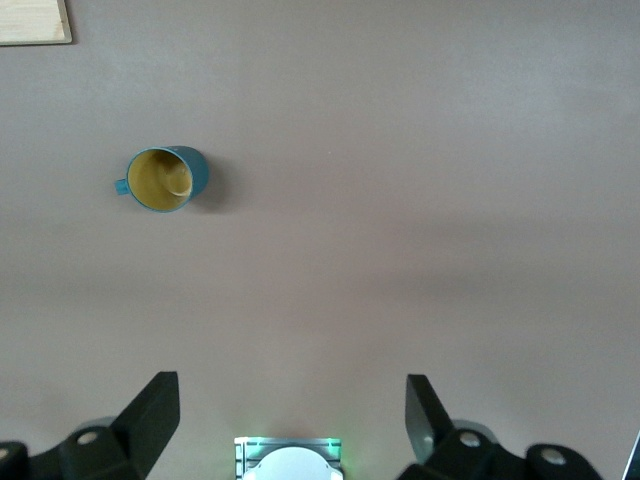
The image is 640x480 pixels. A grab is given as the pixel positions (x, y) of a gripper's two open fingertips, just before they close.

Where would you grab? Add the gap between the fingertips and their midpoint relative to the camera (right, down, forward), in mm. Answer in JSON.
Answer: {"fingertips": [[178, 171], [205, 152]], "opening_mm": 46, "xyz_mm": [-172, -105, 508]}

